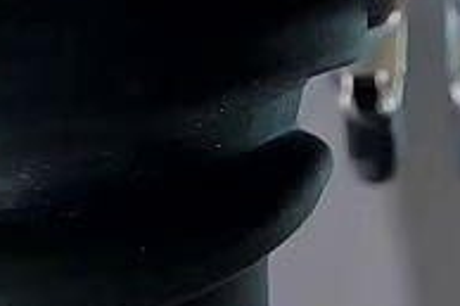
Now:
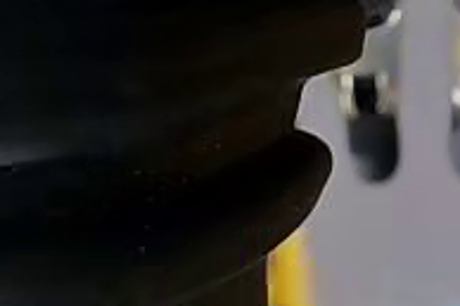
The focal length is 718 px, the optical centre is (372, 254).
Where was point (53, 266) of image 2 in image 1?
on the gripper
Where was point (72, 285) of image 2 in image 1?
on the gripper
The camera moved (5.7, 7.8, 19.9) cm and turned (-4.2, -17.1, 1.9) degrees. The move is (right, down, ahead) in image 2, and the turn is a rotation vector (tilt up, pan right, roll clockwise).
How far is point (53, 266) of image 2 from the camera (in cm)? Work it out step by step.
In image 1: it moves with the camera, so can't triangulate
Depth ≈ 6.1 cm
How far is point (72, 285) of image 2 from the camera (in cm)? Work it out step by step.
In image 1: it moves with the camera, so can't triangulate
Depth ≈ 6.1 cm
